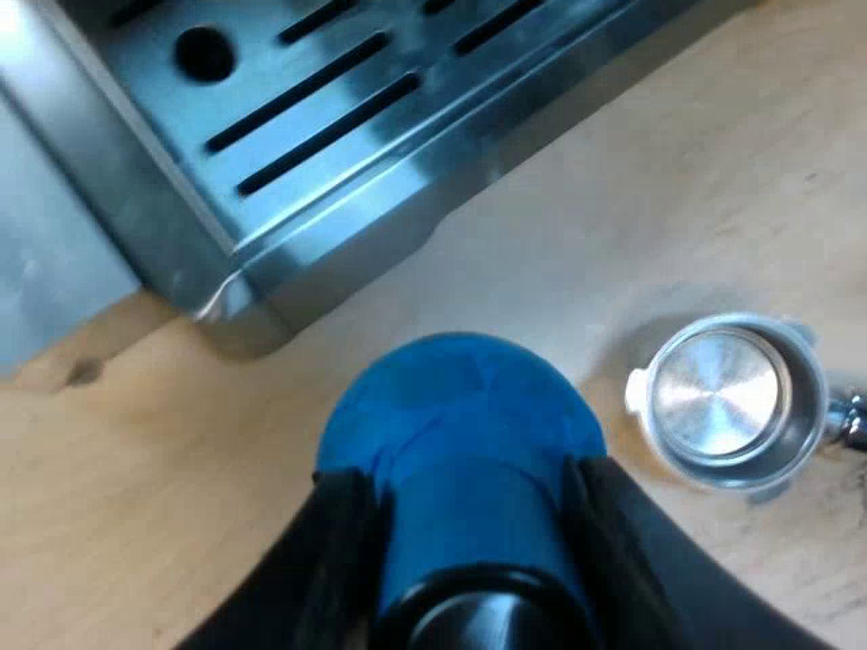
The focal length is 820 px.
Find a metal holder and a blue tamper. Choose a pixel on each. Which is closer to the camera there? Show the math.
Metal holder: at (732, 401), depth ~ 28.5 cm
Blue tamper: at (461, 434), depth ~ 12.0 cm
Compare the depths: 12.0 < 28.5
Closer: blue tamper
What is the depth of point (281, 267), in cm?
24.3
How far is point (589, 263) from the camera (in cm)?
31.0
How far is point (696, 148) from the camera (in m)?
0.319
